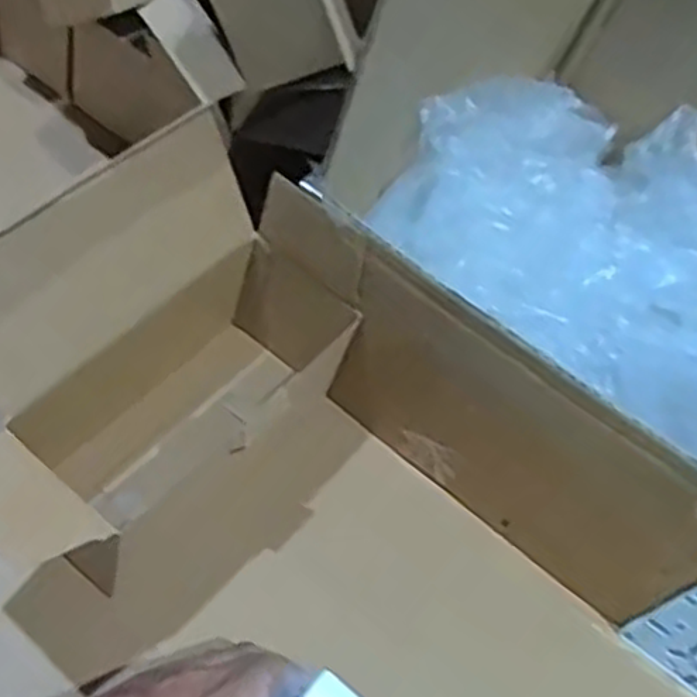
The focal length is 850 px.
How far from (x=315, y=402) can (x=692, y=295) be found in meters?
0.250

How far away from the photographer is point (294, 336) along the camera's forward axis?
0.591 meters

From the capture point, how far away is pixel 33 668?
0.447m

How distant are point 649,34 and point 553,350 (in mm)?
284

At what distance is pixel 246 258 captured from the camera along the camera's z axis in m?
0.565

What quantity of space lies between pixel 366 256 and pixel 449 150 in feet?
0.422

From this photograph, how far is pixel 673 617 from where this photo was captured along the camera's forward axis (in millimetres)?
534

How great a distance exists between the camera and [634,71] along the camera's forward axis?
2.253ft

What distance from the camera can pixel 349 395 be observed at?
59.4 cm

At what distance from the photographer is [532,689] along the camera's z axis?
54.3 centimetres

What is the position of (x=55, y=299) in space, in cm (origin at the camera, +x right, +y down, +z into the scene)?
(-16.0, -2.7, 44.3)

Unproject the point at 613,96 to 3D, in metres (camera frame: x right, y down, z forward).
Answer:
(0.186, -0.184, 0.699)

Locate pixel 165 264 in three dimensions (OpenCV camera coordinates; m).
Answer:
(-0.108, -0.049, 0.491)

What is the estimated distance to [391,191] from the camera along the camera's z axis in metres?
0.598

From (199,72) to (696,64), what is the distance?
1.166 feet

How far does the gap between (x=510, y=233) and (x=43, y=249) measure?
0.296 m

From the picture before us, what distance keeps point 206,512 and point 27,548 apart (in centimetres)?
11.1

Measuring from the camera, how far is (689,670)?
54.9 cm
